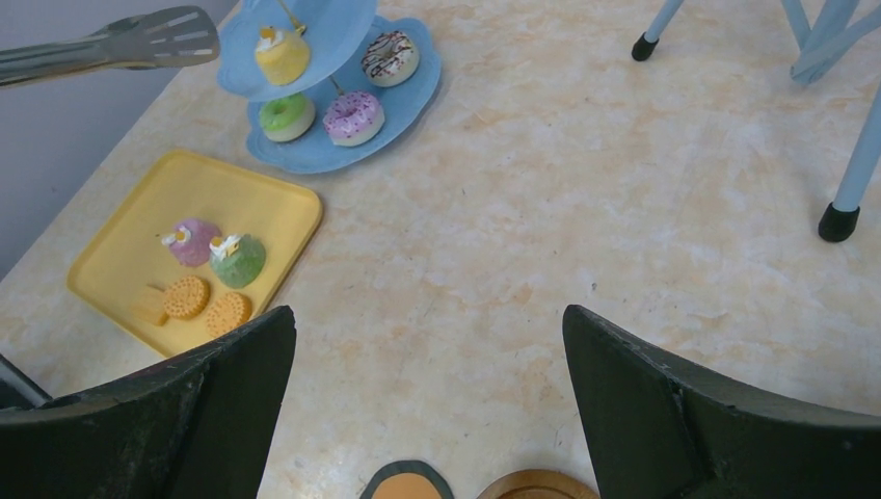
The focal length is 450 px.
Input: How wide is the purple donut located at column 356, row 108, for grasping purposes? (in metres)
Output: 0.067 m
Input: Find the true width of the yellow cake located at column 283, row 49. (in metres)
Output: 0.051 m
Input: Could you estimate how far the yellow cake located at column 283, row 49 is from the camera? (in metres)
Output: 0.441 m
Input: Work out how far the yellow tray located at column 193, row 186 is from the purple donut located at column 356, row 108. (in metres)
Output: 0.247 m
